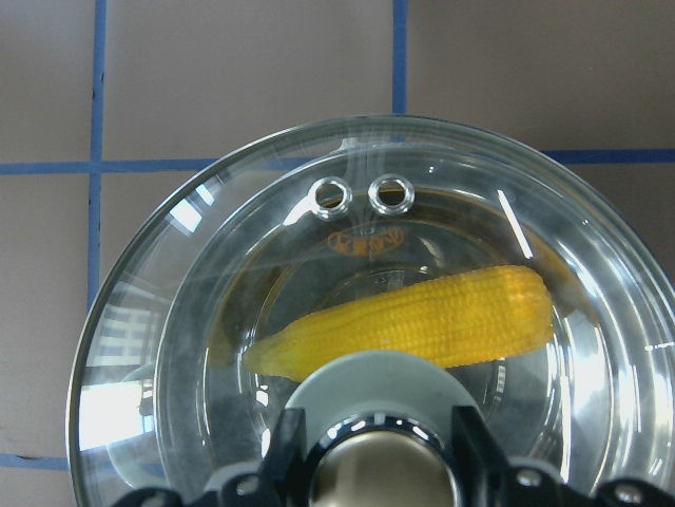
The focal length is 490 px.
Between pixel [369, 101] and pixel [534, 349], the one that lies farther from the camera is pixel [369, 101].
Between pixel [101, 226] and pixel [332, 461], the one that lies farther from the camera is pixel [101, 226].
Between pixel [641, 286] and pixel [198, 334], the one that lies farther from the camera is pixel [198, 334].
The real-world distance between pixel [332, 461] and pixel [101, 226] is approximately 330 millimeters.
